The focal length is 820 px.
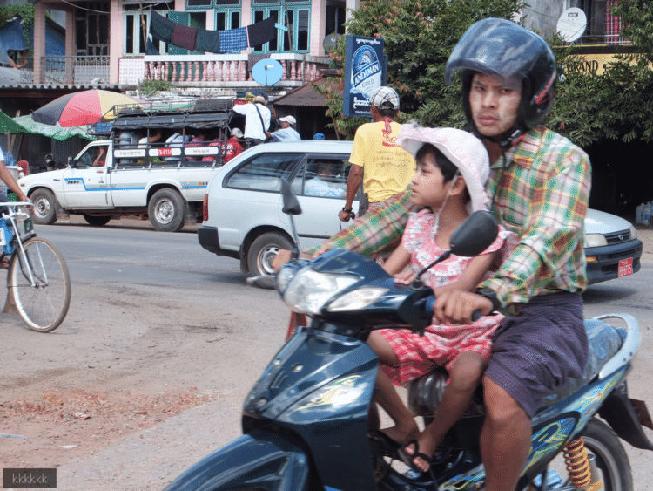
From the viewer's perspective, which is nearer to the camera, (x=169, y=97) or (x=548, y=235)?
(x=548, y=235)

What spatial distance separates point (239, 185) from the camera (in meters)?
9.41

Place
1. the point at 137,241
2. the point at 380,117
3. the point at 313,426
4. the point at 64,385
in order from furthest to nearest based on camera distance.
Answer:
1. the point at 137,241
2. the point at 380,117
3. the point at 64,385
4. the point at 313,426

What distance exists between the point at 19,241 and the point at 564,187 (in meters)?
5.21

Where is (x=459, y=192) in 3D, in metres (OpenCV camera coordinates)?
(0.42, -0.17, 2.59)

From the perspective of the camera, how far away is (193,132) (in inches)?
686

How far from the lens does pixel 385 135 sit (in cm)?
707

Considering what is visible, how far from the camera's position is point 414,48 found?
17438 mm

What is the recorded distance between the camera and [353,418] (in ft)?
7.08

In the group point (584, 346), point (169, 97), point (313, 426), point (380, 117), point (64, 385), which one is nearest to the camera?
point (313, 426)

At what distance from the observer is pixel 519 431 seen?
240cm

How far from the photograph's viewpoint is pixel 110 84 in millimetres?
27250

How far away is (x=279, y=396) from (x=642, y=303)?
271 inches

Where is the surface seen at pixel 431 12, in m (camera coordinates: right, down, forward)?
(2.25, -4.98, 17.45)

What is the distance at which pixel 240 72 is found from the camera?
2477 cm

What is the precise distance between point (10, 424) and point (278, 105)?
1900 centimetres

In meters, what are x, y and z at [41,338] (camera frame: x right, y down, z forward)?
(-2.23, 0.73, 6.39)

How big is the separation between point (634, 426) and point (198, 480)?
1.71 m

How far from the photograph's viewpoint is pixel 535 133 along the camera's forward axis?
2.67 m

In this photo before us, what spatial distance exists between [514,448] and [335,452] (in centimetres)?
60

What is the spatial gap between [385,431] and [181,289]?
6623 millimetres

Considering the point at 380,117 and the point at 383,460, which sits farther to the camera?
the point at 380,117

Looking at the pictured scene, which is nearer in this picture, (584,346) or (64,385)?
(584,346)
